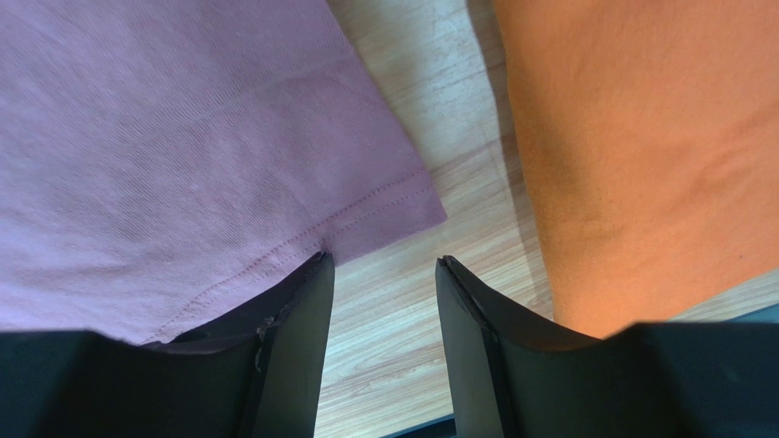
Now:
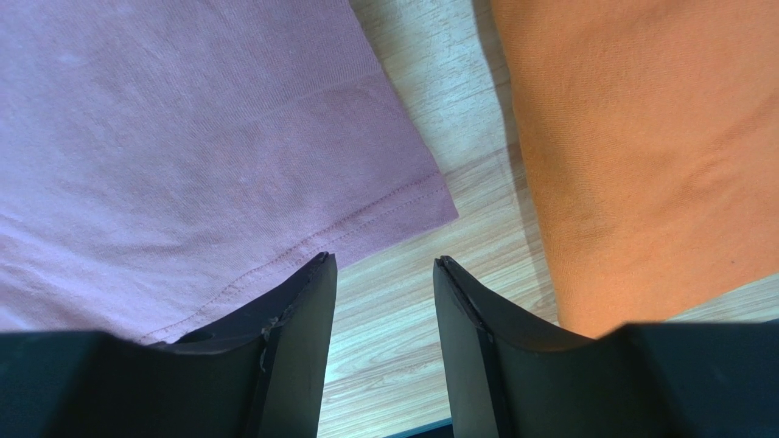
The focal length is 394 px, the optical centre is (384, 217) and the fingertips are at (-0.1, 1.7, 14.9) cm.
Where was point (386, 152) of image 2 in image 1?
[363, 148]
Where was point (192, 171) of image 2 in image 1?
[130, 180]
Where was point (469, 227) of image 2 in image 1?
[458, 227]
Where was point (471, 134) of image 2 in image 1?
[460, 124]
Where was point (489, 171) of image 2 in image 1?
[480, 166]
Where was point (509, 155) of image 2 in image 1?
[502, 147]
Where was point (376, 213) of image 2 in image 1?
[354, 217]
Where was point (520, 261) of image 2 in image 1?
[514, 260]
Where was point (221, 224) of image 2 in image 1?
[173, 239]
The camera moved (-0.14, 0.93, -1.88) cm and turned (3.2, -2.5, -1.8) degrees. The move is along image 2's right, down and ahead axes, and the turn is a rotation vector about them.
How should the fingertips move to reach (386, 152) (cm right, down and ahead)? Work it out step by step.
Same point in image 1: (363, 148)
Lens distortion: small
Corrected for the turn = (363, 148) rotated by (-3.2, 2.5, 1.8) degrees = (382, 170)
Disparity in y = 170 - 152 = 18 px
Pixels from centre = 170 - 217 = -47 px
Depth = (focal length × move down - pixels from centre × move ahead) / disparity = (394 × 0.93 - (-47) × (-1.88)) / 18 = (366.42 - 88.36) / 18 = 278.06 / 18 = 15.4 cm
Right of the camera = (x - centre x) × depth / focal length = (386 - 384) × 15.4 / 394 = 0.1 cm
Down from the camera = (y - centre y) × depth / focal length = (152 - 217) × 15.4 / 394 = -2.5 cm
From the fingertips = (right, down, depth) - fingertips = (0.1, -2.5, 15.4) - (-0.1, 1.7, 14.9) = (0.2, -4.2, 0.5) cm
Would closing now pinch that exact spot? no
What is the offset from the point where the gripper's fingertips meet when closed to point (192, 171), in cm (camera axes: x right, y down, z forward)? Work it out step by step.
Same point in image 1: (130, 180)
Lens distortion: small
Corrected for the turn = (130, 180) rotated by (-3.2, 2.5, 1.8) degrees = (156, 195)
Disparity in x = 156 - 192 = -36 px
Pixels from centre = 156 - 384 = -228 px
Depth = (focal length × move right - pixels from centre × move ahead) / disparity = (394 × (-0.14) - (-228) × (-1.88)) / (-36) = (-55.16 - 428.64) / (-36) = -483.8 / (-36) = 13.4 cm
Right of the camera = (x - centre x) × depth / focal length = (192 - 384) × 13.4 / 394 = -6.5 cm
Down from the camera = (y - centre y) × depth / focal length = (171 - 217) × 13.4 / 394 = -1.6 cm
From the fingertips = (right, down, depth) - fingertips = (-6.5, -1.6, 13.4) - (-0.1, 1.7, 14.9) = (-6.4, -3.3, -1.5) cm
Would closing now pinch that exact spot? no
